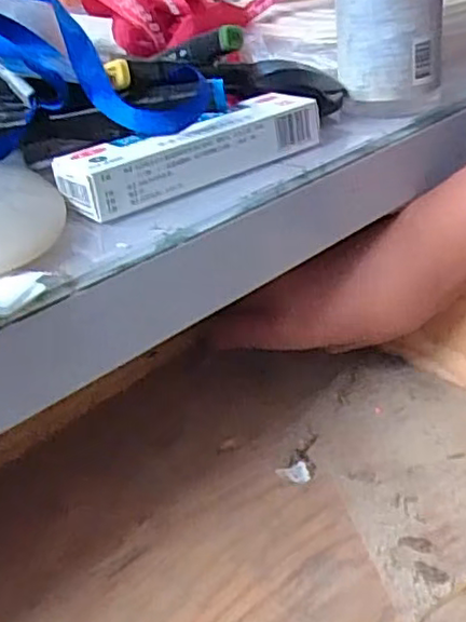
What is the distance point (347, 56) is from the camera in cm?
36.7

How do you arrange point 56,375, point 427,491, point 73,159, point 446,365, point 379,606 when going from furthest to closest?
1. point 446,365
2. point 427,491
3. point 379,606
4. point 73,159
5. point 56,375

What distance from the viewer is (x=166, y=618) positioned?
0.322 meters

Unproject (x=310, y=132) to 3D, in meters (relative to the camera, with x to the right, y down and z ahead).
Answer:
(0.038, -0.087, 0.340)

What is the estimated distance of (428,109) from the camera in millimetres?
380

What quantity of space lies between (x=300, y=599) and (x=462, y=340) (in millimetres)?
181

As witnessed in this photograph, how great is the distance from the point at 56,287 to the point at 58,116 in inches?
4.89

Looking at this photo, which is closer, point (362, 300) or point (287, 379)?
point (362, 300)

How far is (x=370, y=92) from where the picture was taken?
1.204 feet

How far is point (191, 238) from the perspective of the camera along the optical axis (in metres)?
0.282

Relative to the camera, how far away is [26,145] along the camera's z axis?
13.49 inches

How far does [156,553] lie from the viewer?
1.148ft

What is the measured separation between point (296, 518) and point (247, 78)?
0.240 metres

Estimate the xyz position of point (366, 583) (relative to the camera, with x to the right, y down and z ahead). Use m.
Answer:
(0.060, 0.123, 0.332)

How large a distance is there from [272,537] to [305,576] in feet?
0.086

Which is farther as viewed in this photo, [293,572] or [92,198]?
[293,572]

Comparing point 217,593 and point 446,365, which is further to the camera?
point 446,365

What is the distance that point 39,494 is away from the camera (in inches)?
15.26

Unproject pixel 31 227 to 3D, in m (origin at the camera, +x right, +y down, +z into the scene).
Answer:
(-0.075, -0.031, 0.260)

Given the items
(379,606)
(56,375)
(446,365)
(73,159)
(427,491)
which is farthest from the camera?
(446,365)

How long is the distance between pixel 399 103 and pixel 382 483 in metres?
0.202

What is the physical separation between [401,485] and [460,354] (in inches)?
3.75

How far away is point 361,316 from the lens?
0.386 meters
